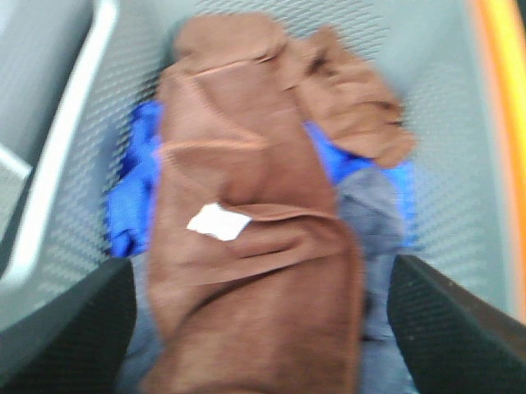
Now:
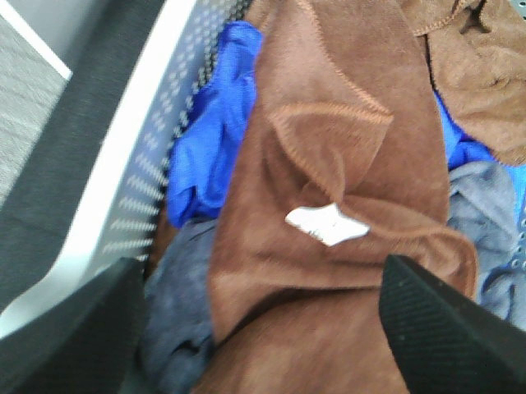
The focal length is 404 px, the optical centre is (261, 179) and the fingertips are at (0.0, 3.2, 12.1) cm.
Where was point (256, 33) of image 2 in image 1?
[162, 107]
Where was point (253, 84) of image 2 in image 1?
[161, 141]
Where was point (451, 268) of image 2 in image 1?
[335, 245]
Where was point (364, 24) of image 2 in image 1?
[242, 87]
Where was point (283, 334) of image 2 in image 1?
[210, 321]
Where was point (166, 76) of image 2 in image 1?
[77, 138]
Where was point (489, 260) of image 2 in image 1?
[386, 242]
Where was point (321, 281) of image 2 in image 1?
[234, 274]
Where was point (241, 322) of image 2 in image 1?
[181, 323]
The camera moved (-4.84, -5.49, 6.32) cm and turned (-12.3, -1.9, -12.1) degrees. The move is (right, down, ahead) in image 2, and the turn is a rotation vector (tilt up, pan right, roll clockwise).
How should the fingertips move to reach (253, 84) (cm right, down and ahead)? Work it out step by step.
Match in image 1: (161, 141)
Lens distortion: small
With the camera's turn undone = (161, 141) rotated by (12.3, 1.9, 12.1) degrees = (190, 31)
Parallax in x = 190 - 253 = -63 px
Pixels from centre = 190 - 261 = -71 px
Depth = (focal length * move right - pixels from centre * move ahead) / parallax = (404 * (-4.84) - (-71) * 6.32) / (-63) = (-1955.36 - (-448.72)) / (-63) = -1506.64 / (-63) = 23.9 cm
Right of the camera = (x - centre x) * depth / focal length = (253 - 261) * 23.9 / 404 = -0.5 cm
Down from the camera = (y - centre y) * depth / focal length = (84 - 179) * 23.9 / 404 = -5.6 cm
From the fingertips = (right, down, depth) - fingertips = (-0.5, -5.6, 23.9) - (0.0, 3.2, 12.1) = (-0.5, -8.8, 11.8) cm
Would the fingertips close on that exact spot? no
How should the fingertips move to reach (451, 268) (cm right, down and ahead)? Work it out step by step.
Match in image 1: (335, 245)
Lens distortion: small
With the camera's turn undone = (335, 245) rotated by (12.3, 1.9, 12.1) degrees = (341, 174)
Parallax in x = 341 - 451 = -110 px
Pixels from centre = 341 - 261 = 80 px
Depth = (focal length * move right - pixels from centre * move ahead) / parallax = (404 * (-4.84) - 80 * 6.32) / (-110) = (-1955.36 - 505.6) / (-110) = -2460.96 / (-110) = 22.4 cm
Right of the camera = (x - centre x) * depth / focal length = (451 - 261) * 22.4 / 404 = 10.5 cm
Down from the camera = (y - centre y) * depth / focal length = (268 - 179) * 22.4 / 404 = 4.9 cm
From the fingertips = (right, down, depth) - fingertips = (10.5, 4.9, 22.4) - (0.0, 3.2, 12.1) = (10.5, 1.7, 10.3) cm
Would the fingertips close on that exact spot? no
